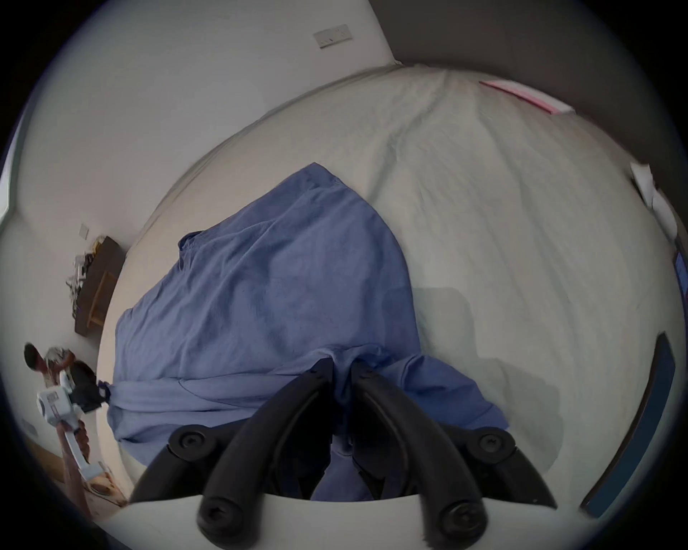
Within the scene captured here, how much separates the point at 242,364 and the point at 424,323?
0.136 meters

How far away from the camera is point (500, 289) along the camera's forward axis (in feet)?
0.336

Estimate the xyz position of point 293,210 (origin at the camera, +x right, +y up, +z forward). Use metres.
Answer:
(-0.049, 0.062, 0.185)

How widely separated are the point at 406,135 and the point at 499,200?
0.151 meters

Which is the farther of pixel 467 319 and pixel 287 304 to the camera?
pixel 287 304

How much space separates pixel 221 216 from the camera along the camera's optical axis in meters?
0.287

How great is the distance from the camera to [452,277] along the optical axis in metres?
0.119

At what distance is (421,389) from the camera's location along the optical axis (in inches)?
3.52

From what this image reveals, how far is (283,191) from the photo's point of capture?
0.692 ft

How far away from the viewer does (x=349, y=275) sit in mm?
141

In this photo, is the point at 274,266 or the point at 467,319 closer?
the point at 467,319

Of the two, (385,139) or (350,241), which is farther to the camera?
(385,139)

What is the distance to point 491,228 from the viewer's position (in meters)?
0.122

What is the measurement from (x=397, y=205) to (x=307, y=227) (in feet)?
0.264

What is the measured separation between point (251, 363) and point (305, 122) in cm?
48.9

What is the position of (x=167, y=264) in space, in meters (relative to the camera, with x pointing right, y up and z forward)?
(-0.357, 0.023, 0.310)

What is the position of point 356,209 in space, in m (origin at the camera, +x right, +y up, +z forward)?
(0.010, 0.056, 0.165)

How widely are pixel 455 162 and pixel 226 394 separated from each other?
294mm

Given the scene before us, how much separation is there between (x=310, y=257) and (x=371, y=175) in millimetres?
108

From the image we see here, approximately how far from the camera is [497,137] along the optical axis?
16.0 cm

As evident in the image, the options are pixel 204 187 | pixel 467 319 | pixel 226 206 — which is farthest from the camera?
pixel 204 187

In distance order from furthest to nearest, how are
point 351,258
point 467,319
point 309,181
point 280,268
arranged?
point 309,181 → point 280,268 → point 351,258 → point 467,319

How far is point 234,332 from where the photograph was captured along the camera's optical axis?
0.153 m
